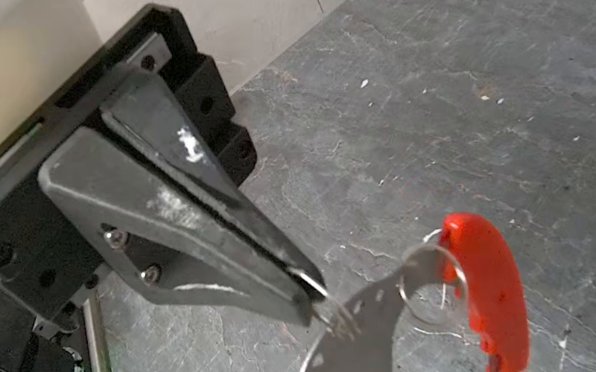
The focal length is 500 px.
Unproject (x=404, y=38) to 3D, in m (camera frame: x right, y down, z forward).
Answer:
(0.109, -0.146, 0.580)

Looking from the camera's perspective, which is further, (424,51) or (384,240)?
(424,51)

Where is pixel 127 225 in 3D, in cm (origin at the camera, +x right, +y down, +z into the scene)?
(-4.8, 1.0, 13.3)

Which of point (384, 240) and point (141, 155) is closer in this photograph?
point (141, 155)

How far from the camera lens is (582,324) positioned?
13.22 inches

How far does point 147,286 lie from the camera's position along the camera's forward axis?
0.544 feet

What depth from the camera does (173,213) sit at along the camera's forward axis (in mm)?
128

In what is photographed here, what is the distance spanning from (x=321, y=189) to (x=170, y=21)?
338 mm

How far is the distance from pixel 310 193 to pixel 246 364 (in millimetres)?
170

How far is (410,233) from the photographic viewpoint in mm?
428

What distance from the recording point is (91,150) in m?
0.135

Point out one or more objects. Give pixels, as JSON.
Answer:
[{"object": "keyring", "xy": [435, 289]}]

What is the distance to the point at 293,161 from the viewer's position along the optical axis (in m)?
0.542

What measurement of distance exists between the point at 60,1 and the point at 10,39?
18 millimetres

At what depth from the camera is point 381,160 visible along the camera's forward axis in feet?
1.605

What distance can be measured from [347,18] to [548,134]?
302mm

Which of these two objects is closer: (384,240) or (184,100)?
(184,100)

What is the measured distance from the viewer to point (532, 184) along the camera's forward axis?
40.9cm
